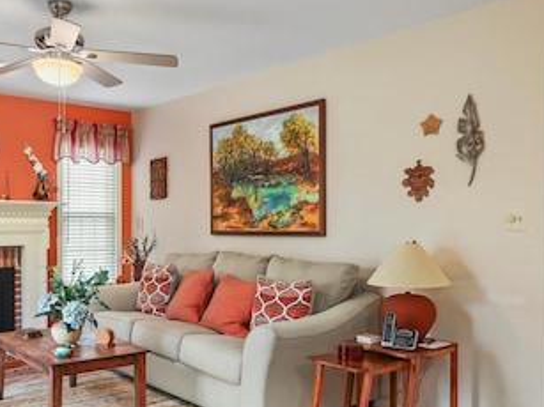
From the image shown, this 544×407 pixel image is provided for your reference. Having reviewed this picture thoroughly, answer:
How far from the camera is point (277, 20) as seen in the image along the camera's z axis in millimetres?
3668

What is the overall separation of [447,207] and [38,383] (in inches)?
123

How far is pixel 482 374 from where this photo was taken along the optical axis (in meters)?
3.50

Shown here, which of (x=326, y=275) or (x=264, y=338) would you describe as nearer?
(x=264, y=338)

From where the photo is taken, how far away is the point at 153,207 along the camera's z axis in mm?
6135

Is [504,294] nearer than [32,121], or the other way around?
[504,294]

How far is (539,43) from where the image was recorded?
10.9 ft

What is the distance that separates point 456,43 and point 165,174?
10.5 feet

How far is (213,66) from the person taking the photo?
469 cm

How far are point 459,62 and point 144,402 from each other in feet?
9.04

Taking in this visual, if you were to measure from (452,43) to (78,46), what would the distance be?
2.20 m

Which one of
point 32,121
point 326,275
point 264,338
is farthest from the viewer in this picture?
point 32,121

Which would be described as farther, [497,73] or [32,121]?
[32,121]

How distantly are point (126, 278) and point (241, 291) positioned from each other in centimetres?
248

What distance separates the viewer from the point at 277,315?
3.79 meters

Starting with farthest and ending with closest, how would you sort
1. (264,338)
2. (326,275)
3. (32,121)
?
(32,121), (326,275), (264,338)

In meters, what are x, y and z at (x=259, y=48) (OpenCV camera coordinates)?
(-0.10, -1.10, 4.25)

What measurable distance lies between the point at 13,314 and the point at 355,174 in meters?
3.49

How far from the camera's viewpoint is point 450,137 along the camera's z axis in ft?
12.1

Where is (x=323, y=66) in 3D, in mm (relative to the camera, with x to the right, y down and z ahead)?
(363, -1008, 4455)

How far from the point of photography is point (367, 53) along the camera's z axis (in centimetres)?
416

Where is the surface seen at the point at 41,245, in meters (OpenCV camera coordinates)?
(-2.26, 0.41, 5.61)

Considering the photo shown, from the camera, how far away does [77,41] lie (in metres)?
3.14
